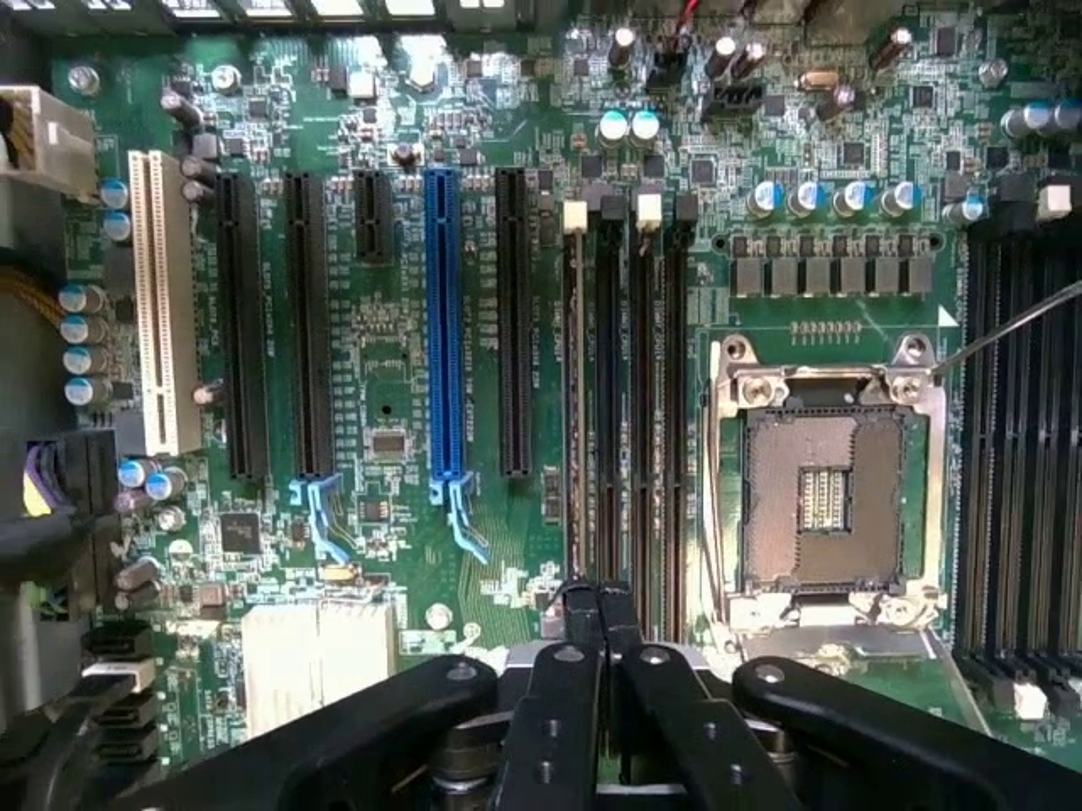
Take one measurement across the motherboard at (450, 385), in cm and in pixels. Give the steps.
Real span ≈ 26.9 cm
Endpoints: (68, 385), (962, 385)
Span in the image = 962 - 68 = 894 px
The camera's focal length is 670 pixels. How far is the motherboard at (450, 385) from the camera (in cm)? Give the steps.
Distance = focal length · real span / span in the image = 670 · 26.9 / 894 = 20.2 cm
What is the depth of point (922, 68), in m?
0.197
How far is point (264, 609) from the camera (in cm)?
20.4
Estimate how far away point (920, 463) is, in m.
0.207
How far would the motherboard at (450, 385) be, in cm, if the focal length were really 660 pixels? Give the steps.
Distance = focal length · real span / span in the image = 660 · 26.9 / 894 = 19.9 cm
